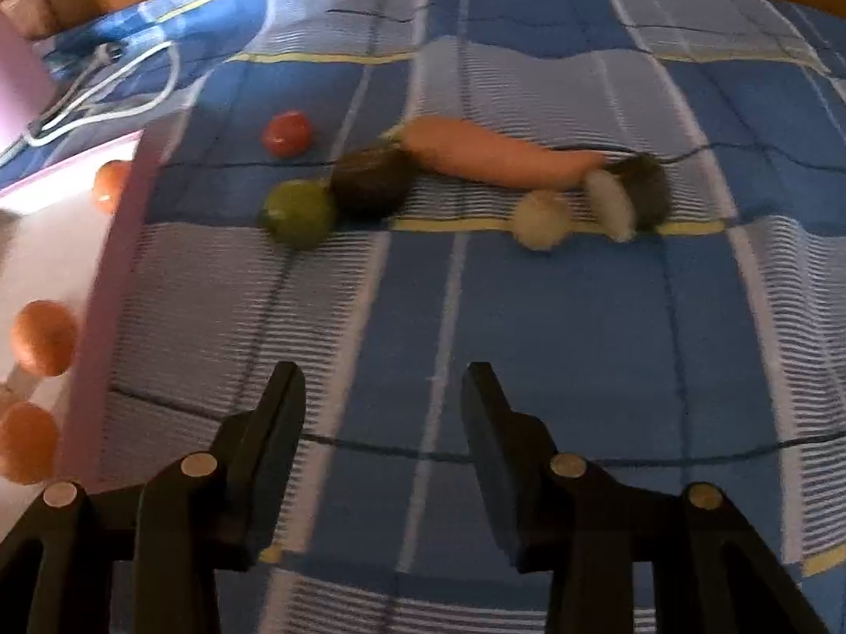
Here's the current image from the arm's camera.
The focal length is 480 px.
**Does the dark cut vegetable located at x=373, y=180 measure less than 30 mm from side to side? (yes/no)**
No

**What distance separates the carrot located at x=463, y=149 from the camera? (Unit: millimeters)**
Its depth is about 226 mm.

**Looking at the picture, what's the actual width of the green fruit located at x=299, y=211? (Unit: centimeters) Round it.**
About 4 cm across.

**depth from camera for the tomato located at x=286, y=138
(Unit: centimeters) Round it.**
Approximately 27 cm.

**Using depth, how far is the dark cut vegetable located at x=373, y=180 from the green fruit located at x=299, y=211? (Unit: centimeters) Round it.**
Straight line: 4 cm.

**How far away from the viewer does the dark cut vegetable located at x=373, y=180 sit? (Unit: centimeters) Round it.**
Approximately 23 cm.

